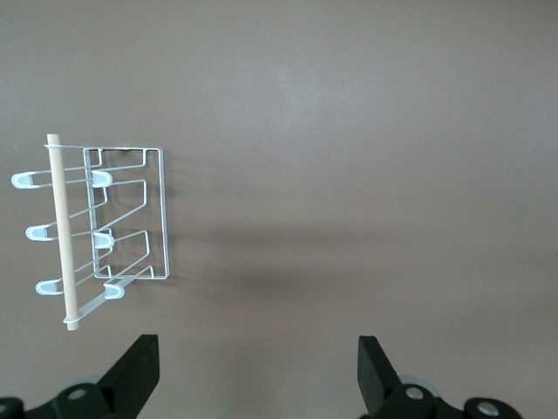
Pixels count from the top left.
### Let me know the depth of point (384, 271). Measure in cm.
57.9cm

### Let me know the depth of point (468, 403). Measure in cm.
9.8cm

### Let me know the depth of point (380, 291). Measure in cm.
58.5cm

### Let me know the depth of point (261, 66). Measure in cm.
52.7cm

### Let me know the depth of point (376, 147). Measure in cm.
54.2cm

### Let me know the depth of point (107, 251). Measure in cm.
59.7cm

